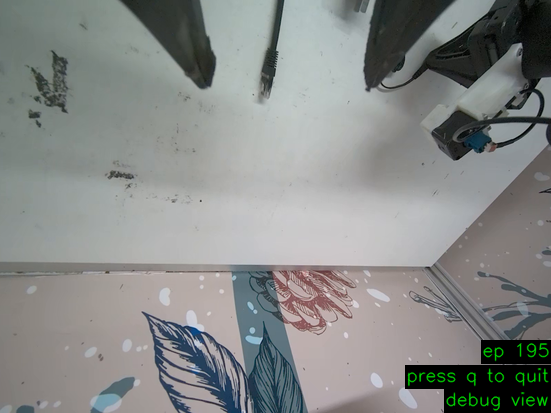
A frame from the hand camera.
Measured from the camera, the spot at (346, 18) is 243 millimeters away.
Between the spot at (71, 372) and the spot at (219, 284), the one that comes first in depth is the spot at (71, 372).
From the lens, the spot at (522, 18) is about 199 millimeters away.
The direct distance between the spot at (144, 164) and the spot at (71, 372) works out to 247 millimeters.
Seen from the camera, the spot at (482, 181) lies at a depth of 486 millimeters.
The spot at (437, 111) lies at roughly 235 millimeters from the camera.
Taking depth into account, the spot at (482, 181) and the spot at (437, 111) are 384 millimeters apart.
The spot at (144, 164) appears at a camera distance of 277 millimeters.
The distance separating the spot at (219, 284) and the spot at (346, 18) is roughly 412 millimeters.
